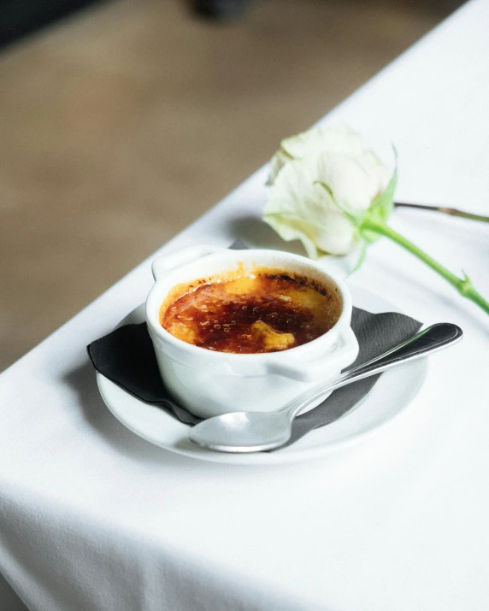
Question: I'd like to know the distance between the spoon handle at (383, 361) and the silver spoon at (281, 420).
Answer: 6.5 centimeters

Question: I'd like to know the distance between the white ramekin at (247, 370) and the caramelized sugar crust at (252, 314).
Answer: 7.2 centimeters

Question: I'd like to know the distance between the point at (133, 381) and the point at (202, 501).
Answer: 7.2 centimeters

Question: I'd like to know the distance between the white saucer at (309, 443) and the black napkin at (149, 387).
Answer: 8.4 centimeters

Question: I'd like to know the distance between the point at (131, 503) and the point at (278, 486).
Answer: 6.2 centimeters

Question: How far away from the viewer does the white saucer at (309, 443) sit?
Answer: 48.4 centimeters

